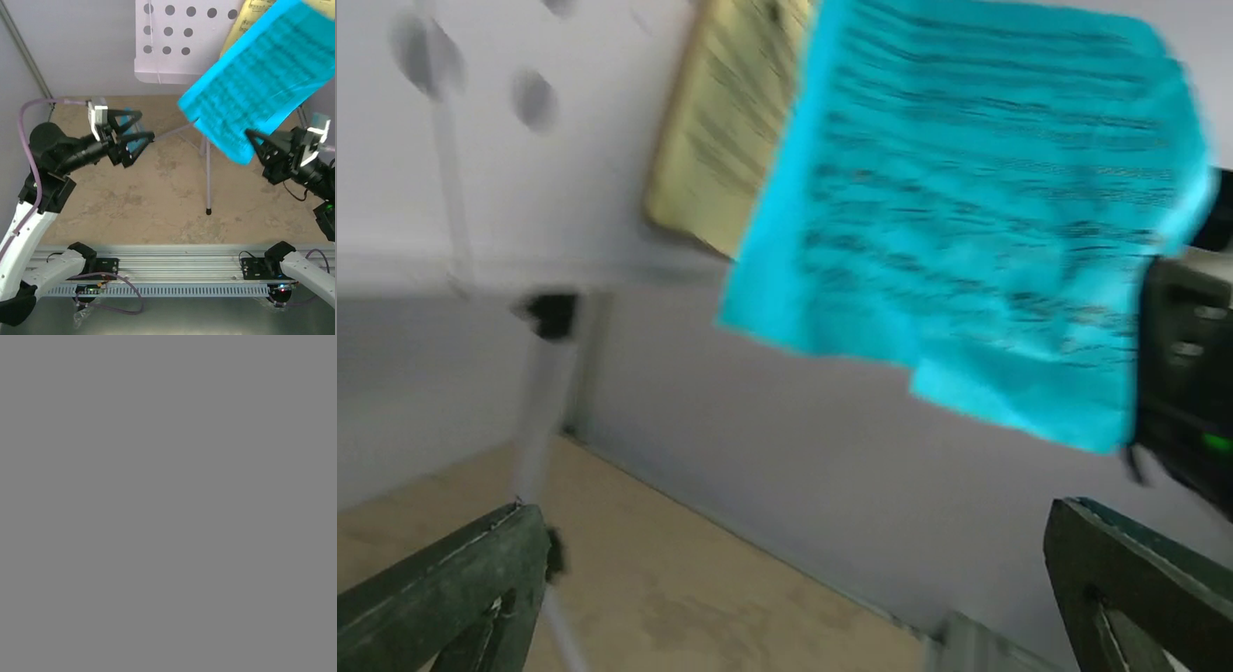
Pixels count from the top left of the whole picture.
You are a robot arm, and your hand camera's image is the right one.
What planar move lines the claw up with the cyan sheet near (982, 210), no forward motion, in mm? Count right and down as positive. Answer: 81, -20
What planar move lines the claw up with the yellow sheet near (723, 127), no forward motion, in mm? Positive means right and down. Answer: -42, -45
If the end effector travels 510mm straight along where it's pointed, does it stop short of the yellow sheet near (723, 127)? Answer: Nope
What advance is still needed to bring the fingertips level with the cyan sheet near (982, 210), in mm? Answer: 165
